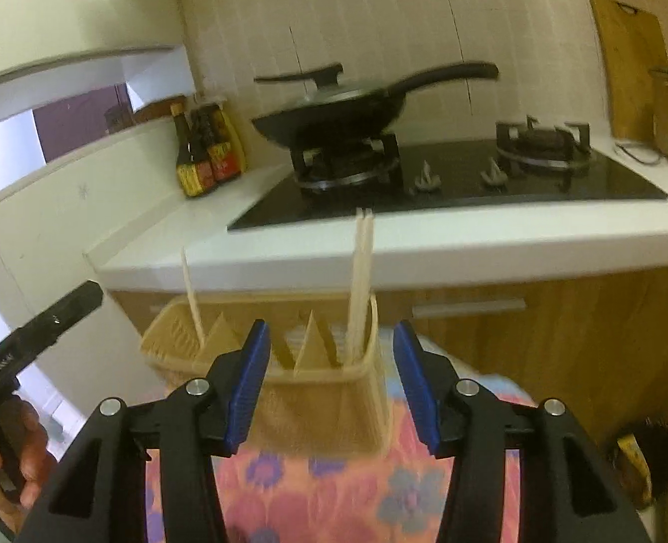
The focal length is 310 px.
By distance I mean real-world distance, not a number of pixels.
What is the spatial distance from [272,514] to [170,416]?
0.231 m

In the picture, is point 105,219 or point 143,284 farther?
point 105,219

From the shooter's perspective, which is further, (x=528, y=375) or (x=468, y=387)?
(x=528, y=375)

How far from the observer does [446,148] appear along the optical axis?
60.4cm

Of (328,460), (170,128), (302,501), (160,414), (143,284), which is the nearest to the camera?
(160,414)

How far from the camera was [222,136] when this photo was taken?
0.780m

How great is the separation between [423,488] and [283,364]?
172mm

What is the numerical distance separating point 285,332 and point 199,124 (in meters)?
0.745

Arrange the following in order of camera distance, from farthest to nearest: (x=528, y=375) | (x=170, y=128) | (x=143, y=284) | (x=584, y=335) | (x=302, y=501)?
(x=170, y=128) → (x=143, y=284) → (x=528, y=375) → (x=584, y=335) → (x=302, y=501)

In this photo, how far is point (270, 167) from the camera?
0.884 metres

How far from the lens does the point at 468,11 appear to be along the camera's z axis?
1.710 feet

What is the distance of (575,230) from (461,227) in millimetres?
137

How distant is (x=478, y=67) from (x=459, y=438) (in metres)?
0.381

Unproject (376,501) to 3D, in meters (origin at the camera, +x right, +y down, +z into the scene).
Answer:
(0.036, 0.195, 0.204)

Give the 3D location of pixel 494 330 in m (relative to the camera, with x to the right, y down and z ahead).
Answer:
(0.212, 0.081, 0.363)

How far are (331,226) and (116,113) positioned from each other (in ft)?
2.700

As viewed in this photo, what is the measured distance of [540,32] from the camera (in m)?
0.486

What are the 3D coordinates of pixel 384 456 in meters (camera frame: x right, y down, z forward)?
(0.045, 0.168, 0.238)

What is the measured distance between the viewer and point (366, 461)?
0.238 metres

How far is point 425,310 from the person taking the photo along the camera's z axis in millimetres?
361

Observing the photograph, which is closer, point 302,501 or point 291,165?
point 302,501

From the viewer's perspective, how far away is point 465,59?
60.8 cm

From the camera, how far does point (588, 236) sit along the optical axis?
245 millimetres
